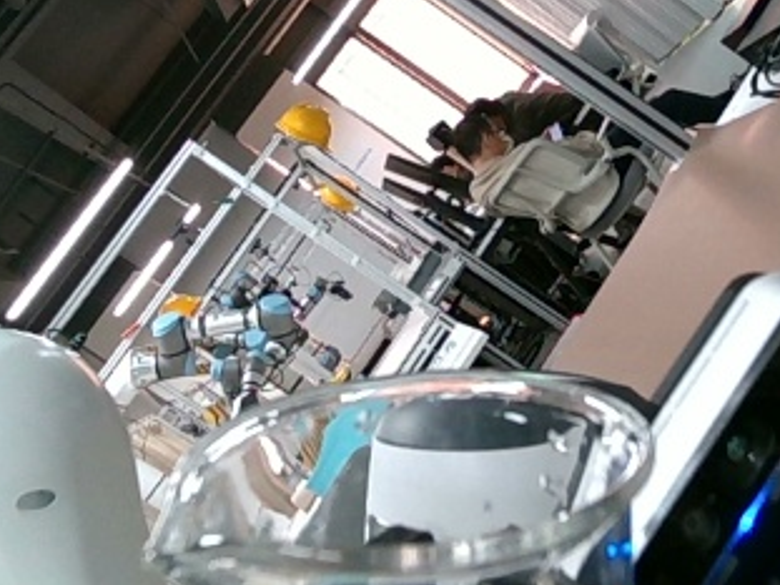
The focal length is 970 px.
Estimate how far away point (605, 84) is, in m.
1.380
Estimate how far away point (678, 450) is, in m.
0.196
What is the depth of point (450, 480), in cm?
13.4
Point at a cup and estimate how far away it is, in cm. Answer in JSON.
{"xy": [397, 556], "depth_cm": 10.5}
